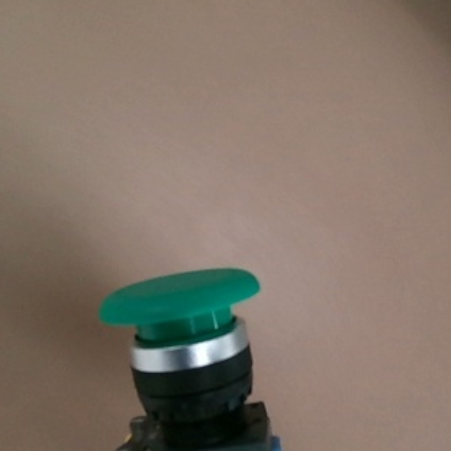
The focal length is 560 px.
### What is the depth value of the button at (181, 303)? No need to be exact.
13 cm

